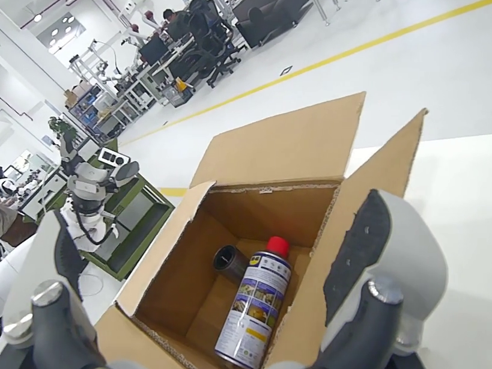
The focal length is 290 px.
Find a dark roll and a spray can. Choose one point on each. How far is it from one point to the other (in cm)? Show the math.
Dark roll: pixel (227, 257), depth ≈ 49.0 cm
Spray can: pixel (254, 311), depth ≈ 39.1 cm
Offset across the image ≈ 6.2 cm
Depth offset = 49.0 − 39.1 = 9.9 cm
Total distance = √(offset across the image² + depth offset²) = √(6.2² + 9.9²) = 11.7 cm
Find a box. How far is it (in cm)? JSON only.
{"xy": [276, 154], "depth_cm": 39.2}
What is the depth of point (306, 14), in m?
3.437
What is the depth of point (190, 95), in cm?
415.7
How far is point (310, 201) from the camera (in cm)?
33.5
